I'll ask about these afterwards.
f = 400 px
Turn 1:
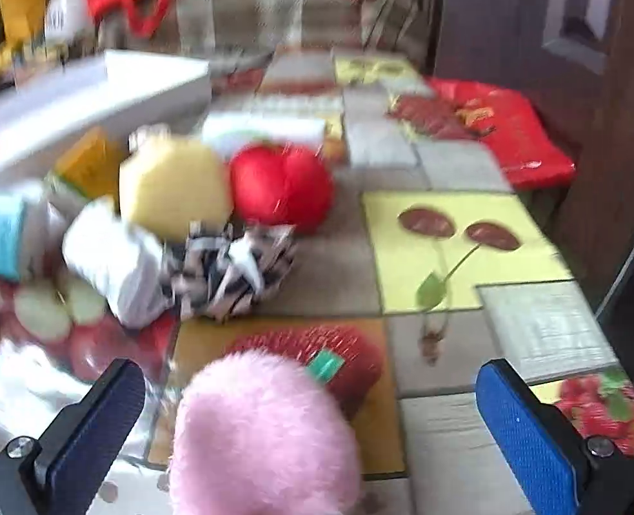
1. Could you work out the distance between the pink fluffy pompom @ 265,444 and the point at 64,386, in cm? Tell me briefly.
The distance is about 11.7 cm.
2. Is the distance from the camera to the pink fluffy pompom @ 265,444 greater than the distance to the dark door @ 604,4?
No
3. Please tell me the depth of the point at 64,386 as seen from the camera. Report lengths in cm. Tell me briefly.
Maybe 15.5 cm.
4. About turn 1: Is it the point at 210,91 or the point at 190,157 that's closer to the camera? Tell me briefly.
The point at 190,157 is closer to the camera.
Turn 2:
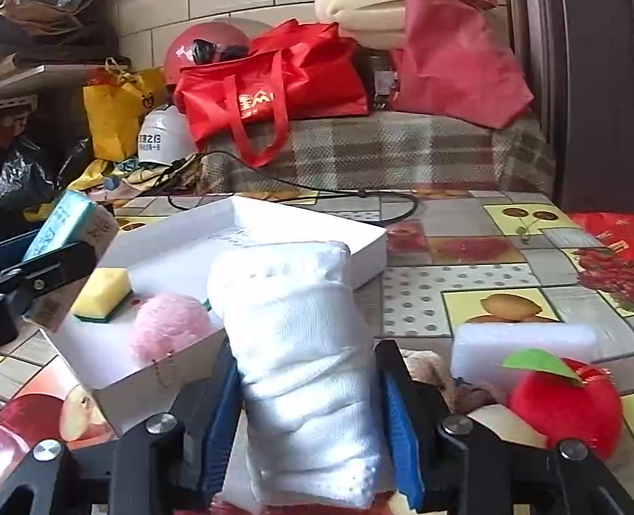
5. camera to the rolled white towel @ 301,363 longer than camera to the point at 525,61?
No
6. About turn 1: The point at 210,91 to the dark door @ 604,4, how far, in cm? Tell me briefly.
About 58.8 cm apart.
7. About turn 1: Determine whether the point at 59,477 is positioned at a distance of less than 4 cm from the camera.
No
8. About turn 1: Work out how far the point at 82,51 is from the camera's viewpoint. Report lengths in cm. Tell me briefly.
I'd estimate 77.5 cm.
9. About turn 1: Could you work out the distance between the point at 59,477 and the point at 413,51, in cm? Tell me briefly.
Roughly 84.0 cm.
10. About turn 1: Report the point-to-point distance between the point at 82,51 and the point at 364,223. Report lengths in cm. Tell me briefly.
About 94.6 cm.
